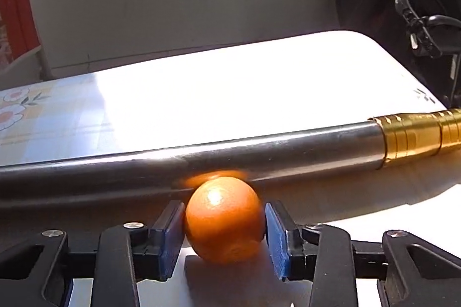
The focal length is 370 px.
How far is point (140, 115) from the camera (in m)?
0.258
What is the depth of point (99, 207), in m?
0.183
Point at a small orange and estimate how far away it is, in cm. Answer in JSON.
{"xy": [224, 218], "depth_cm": 13.4}
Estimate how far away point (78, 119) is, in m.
0.257
